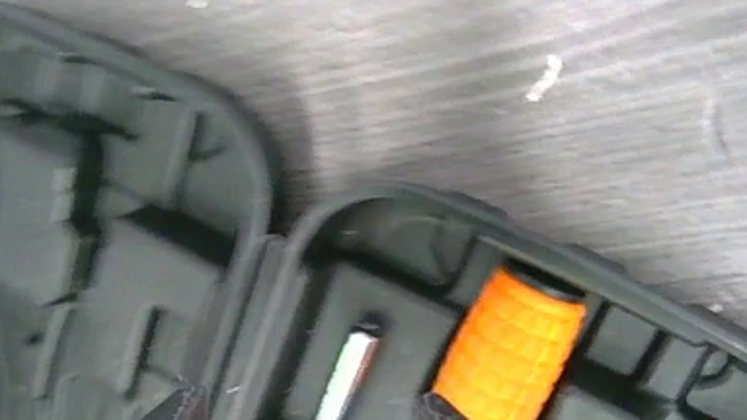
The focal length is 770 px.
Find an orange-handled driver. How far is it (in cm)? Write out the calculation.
Location: (511, 344)
Edges: (459, 327), (556, 380)
Apparent size = √((556 - 459)² + (380 - 327)²) = 111 px
Physical size ≈ 2.7 cm
Depth = focal length × physical size / apparent size = 770 × 2.7 / 111 = 18.7 cm
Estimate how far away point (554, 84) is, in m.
0.194
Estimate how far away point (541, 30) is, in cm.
19.2
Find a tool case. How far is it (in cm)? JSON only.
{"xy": [61, 245], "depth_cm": 23.1}
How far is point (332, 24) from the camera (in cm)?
21.1
